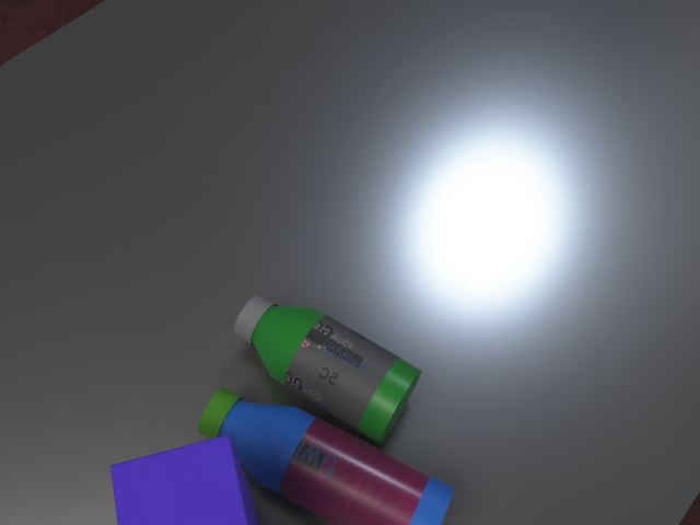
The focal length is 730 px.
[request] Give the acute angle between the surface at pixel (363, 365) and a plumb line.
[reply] Roughly 87 degrees.
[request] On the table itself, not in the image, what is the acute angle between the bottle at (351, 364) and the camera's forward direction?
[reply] Roughly 62 degrees.
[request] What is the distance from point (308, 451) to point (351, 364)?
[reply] Roughly 55 millimetres.
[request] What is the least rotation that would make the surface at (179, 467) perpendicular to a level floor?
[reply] Roughly 90 degrees.
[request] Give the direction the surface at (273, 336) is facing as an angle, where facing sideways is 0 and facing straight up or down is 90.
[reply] Roughly 51 degrees.
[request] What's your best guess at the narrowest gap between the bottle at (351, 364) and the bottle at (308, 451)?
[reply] Roughly 4 millimetres.
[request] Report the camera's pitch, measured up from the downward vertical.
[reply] Roughly 29 degrees.
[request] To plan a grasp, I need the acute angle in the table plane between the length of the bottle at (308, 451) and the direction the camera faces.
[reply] Roughly 67 degrees.
